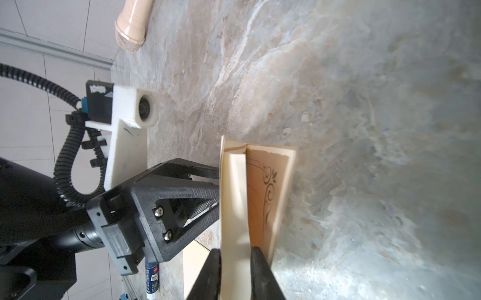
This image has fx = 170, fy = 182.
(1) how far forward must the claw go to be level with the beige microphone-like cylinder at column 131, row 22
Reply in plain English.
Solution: 12.4 inches more.
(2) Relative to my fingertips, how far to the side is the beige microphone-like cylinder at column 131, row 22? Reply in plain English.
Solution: I'd say 6.9 inches left.
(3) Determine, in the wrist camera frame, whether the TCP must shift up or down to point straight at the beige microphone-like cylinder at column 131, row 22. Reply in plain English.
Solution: Direction: up.
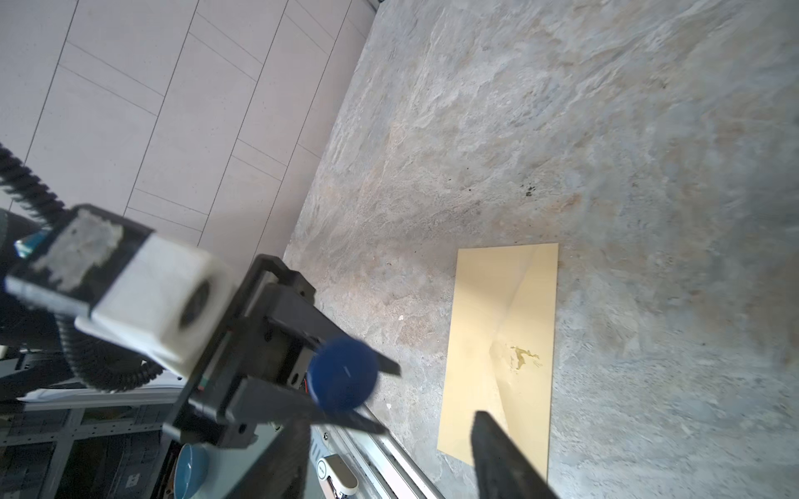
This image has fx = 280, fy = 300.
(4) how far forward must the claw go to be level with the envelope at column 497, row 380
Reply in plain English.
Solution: 5.8 inches more.
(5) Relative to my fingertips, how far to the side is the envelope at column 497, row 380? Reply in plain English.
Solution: I'd say 4.7 inches right.
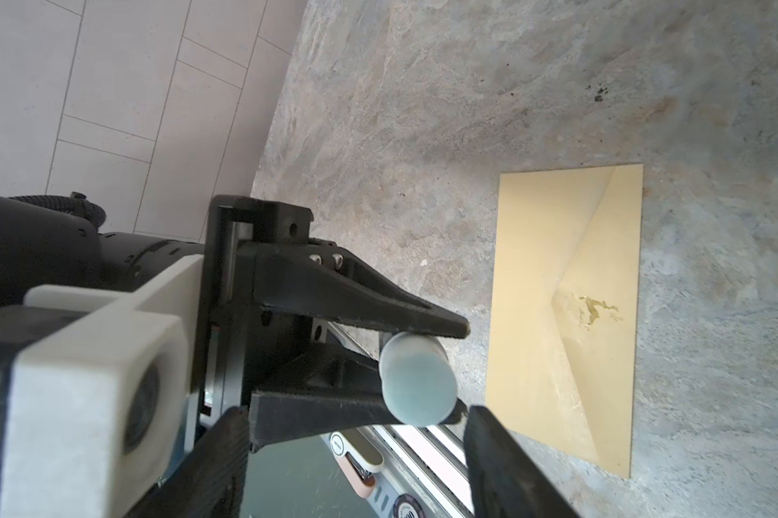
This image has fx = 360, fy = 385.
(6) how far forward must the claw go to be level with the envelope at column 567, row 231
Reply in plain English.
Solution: 8.2 inches more.
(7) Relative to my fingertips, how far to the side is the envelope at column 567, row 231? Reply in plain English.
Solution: I'd say 7.5 inches right.
